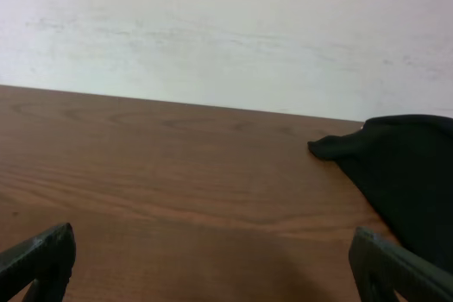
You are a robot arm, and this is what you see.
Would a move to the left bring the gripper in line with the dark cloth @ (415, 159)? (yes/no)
No.
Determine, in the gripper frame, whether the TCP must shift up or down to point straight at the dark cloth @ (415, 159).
Down.
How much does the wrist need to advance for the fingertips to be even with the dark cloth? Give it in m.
0.251 m.
